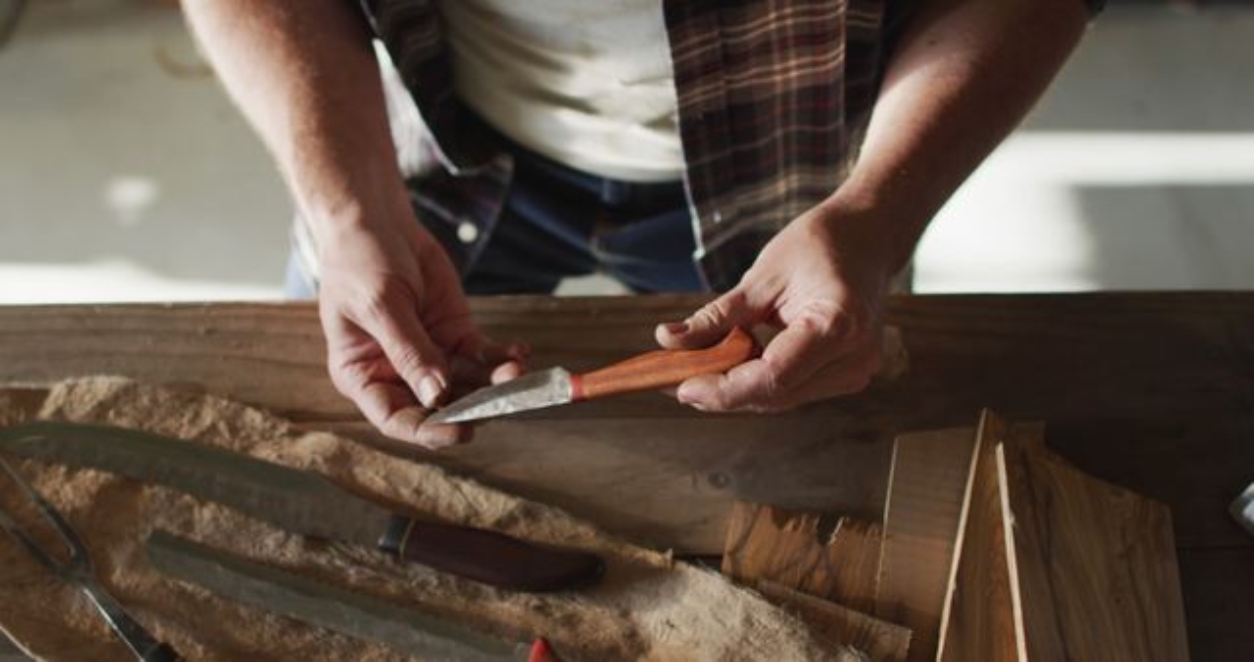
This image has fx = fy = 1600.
Query: What size is the brown wooden knife handle located at <490, 557> along its longest edge?
Result: 12.6 cm.
Query: Give the depth of the brown wooden knife handle located at <490, 557> relative to the camera.
Result: 92.2 cm.
Query: Before I do anything, I need to know how wide the brown wooden knife handle located at <490, 557> is.
Result: 3.0 cm.
Query: Please tell me how long the knife with orange handle located at <600, 378> is.
Result: 19.2 cm.
